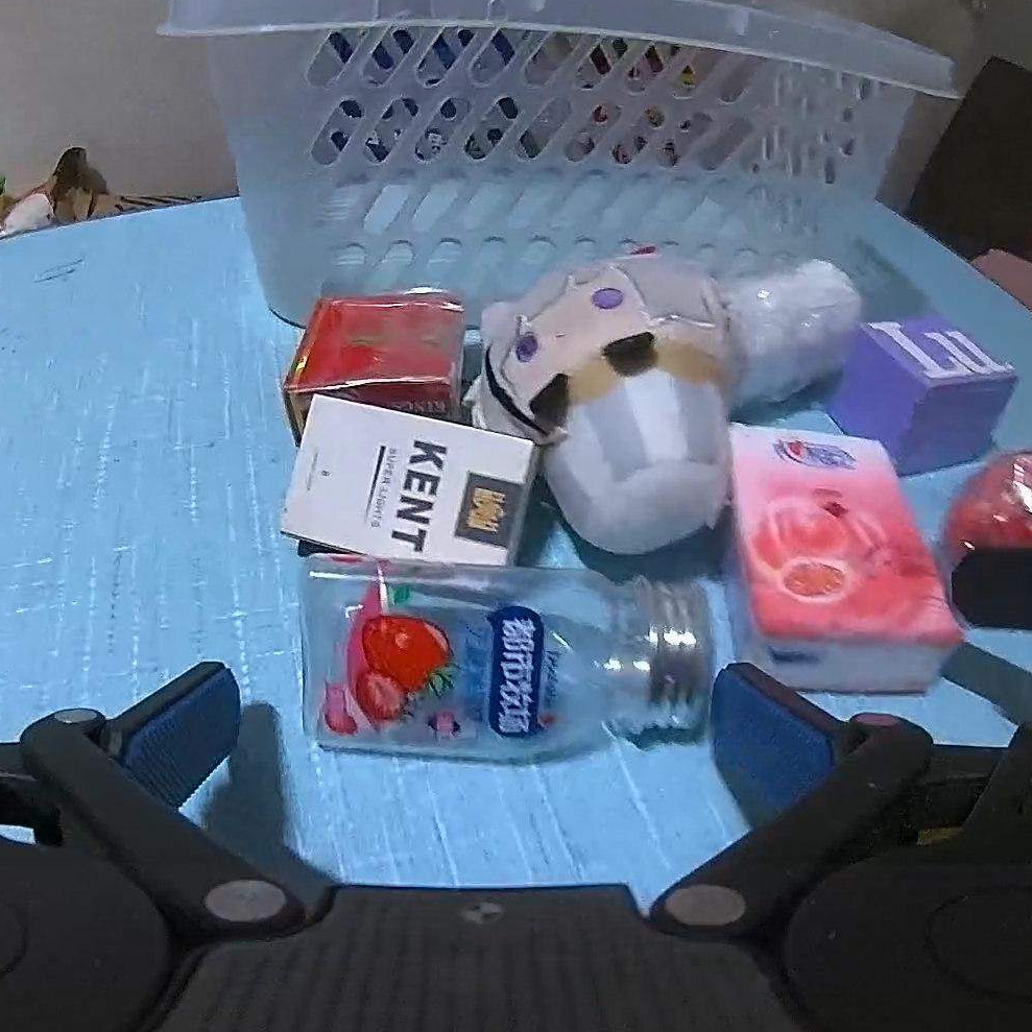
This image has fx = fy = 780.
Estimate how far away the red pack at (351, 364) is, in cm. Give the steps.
Physical size: about 4.9 cm
Edges: (288, 370), (461, 356)
Apparent size = sqrt((461 - 288)^2 + (370 - 356)^2) = 174 px
Depth = focal length * physical size / apparent size = 780 * 4.9 / 174 = 22.0 cm
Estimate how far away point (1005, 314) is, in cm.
34.6
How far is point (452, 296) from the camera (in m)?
0.25
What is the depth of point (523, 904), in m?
0.06
